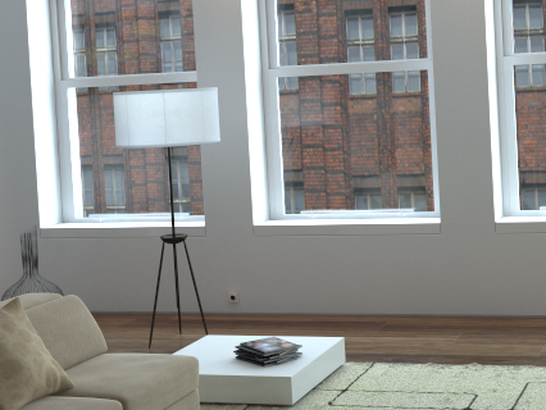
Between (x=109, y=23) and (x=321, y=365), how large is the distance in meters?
3.99

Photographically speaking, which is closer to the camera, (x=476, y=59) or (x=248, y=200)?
(x=476, y=59)

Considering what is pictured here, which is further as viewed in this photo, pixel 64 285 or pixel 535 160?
pixel 64 285

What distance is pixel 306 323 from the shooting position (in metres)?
8.26

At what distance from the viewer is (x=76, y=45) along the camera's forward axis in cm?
943

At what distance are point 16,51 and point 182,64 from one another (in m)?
1.33

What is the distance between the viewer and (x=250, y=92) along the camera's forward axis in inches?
339

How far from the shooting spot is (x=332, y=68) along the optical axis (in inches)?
339

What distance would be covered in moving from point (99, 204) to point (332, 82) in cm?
224

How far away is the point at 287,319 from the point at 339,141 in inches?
54.8

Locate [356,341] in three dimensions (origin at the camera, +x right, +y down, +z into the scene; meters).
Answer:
(0.56, 0.90, 7.59)

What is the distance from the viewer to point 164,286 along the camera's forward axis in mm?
8972

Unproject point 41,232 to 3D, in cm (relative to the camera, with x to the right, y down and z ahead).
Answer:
(-183, 21, 932)

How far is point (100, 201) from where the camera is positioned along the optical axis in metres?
9.48

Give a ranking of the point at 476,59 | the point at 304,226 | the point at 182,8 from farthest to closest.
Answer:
the point at 182,8
the point at 304,226
the point at 476,59

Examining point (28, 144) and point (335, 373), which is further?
point (28, 144)

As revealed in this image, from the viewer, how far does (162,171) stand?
9235 mm

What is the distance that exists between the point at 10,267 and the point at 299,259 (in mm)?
2476

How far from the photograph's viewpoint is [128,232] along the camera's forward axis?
903 cm

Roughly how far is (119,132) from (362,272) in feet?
6.75

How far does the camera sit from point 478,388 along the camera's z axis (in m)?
6.18

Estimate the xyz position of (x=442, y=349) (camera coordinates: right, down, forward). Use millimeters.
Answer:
(1076, 912, 7211)

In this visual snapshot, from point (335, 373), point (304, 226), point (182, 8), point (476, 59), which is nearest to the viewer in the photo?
point (335, 373)
